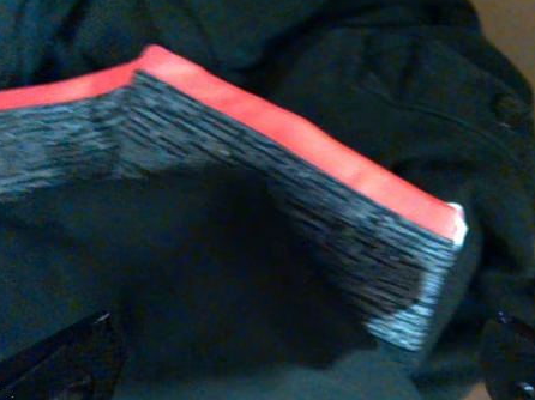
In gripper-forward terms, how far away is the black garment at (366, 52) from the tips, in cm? 6.0
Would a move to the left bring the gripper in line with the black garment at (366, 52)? no
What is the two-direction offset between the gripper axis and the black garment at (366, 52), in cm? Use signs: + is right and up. (2.1, 6.1)
